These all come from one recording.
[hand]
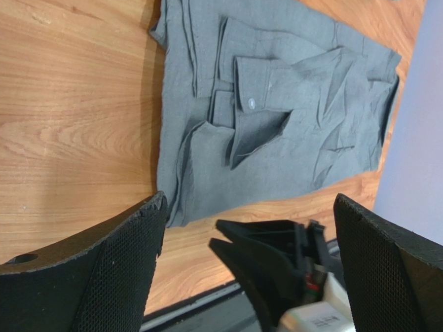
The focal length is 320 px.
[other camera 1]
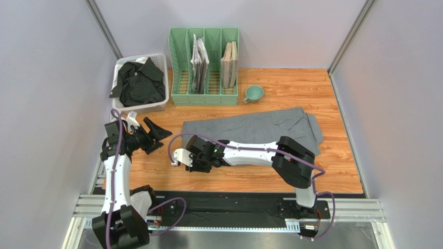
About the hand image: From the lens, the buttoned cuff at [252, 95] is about 33 centimeters away.
